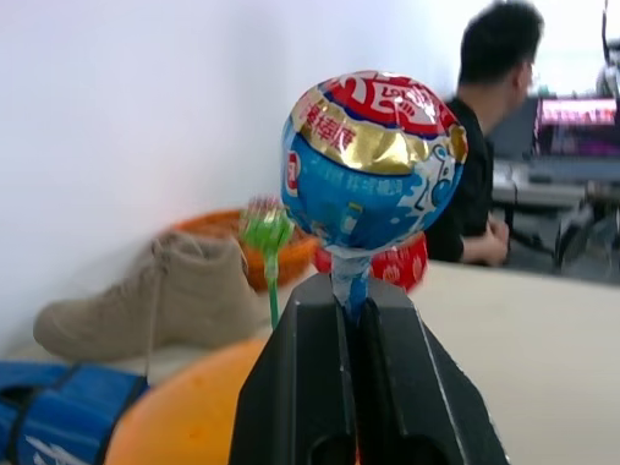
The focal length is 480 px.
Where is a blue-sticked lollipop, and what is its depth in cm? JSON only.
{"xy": [373, 147], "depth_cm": 7.5}
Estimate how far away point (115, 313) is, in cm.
57.3
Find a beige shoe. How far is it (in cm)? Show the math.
Location: (191, 295)
Edge pixels: (45, 309), (247, 282)
Size in the image = √((247 - 45)² + (309 - 282)²) = 204 px
Actual size ≈ 25.1 cm
Distance from the camera = focal length · actual size / size in the image = 480 · 25.1 / 204 = 59.1 cm
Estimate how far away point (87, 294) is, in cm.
65.2
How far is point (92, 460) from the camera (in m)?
0.374
